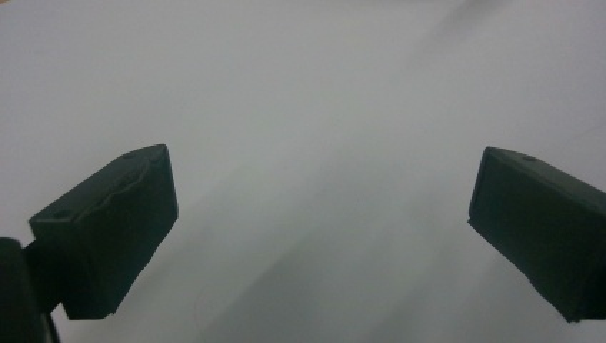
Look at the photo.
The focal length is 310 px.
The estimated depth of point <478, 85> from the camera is 17.1cm.
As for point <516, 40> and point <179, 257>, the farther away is point <516, 40>.
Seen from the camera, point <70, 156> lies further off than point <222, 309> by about 4.9cm.
